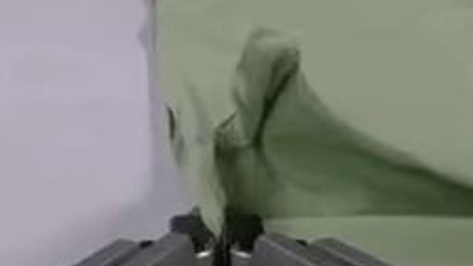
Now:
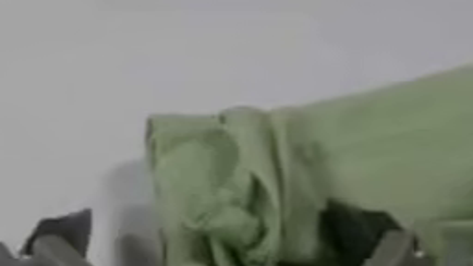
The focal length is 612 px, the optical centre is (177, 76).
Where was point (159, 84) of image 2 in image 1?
[121, 96]
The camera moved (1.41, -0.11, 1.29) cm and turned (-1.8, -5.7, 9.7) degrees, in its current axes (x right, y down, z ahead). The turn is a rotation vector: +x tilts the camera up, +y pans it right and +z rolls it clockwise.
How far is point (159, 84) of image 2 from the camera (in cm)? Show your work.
Match in image 1: (121, 96)
Lens distortion: small
Corrected for the turn = (121, 96) rotated by (1.8, 5.7, -9.7) degrees = (184, 81)
Disparity in x = 184 − 159 = 25 px
Pixels from centre = 184 − 177 = 7 px
Depth = (focal length × move right − pixels from centre × move ahead) / disparity = (612 × 1.41 − 7 × 1.29) / 25 = (862.92 − 9.03) / 25 = 853.89 / 25 = 34.2 cm
